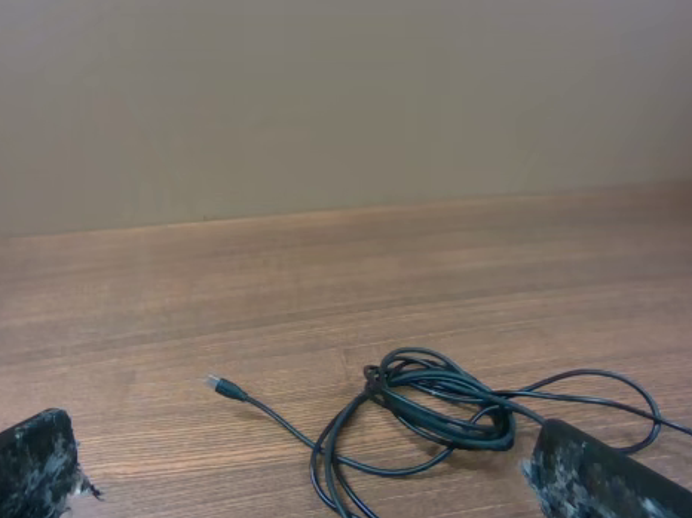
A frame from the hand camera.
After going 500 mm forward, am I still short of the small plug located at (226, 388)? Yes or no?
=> no
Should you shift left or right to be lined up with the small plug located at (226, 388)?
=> left
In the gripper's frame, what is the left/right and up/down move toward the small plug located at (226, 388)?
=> left by 59 mm, then down by 150 mm
